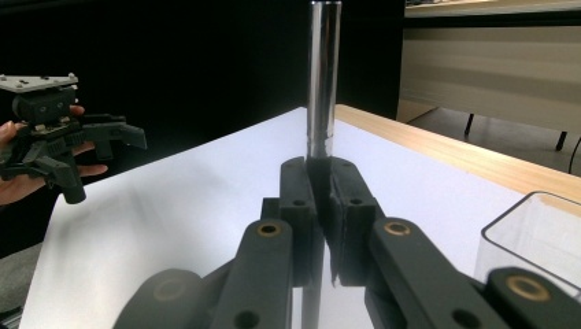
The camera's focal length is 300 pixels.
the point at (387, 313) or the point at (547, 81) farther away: the point at (547, 81)
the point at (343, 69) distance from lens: 50 in
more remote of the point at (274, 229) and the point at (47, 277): the point at (47, 277)
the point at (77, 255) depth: 14 in
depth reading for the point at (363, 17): 50 in
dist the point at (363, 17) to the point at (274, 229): 55 in
